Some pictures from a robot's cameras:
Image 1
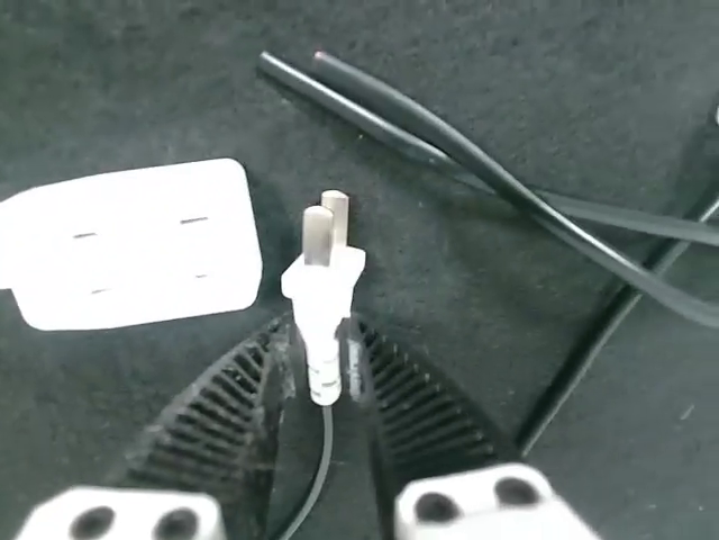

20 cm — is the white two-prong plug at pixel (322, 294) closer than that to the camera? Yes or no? Yes.
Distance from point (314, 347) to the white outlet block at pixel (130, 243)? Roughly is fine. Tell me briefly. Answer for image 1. About 5 cm.
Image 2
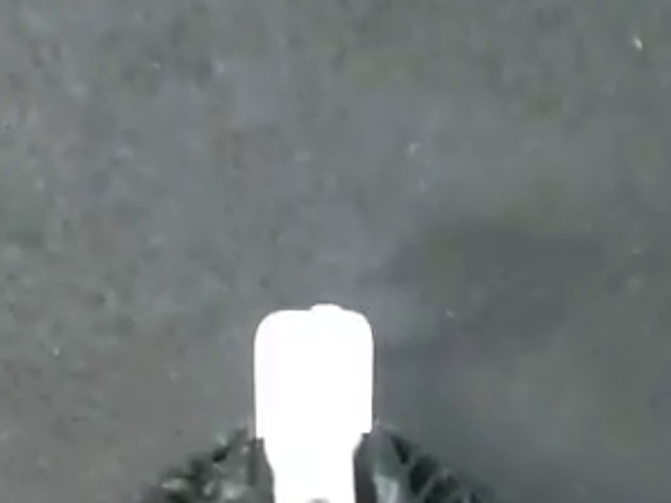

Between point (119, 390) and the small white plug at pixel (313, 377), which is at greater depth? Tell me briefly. That's point (119, 390).
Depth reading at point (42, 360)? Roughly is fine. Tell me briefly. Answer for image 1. Maybe 13 cm.
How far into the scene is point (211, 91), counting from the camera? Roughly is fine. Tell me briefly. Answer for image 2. About 15 cm from the camera.
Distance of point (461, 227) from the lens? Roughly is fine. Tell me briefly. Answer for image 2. 15 cm or so.
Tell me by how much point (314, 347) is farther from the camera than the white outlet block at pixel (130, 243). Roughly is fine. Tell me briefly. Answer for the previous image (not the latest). Something like 2 cm.
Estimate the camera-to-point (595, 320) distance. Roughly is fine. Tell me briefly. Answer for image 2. The camera is 16 cm from point (595, 320).
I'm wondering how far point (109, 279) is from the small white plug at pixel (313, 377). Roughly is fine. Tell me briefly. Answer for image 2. ~4 cm
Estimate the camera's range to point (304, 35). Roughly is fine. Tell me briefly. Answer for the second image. I'd say 14 cm.
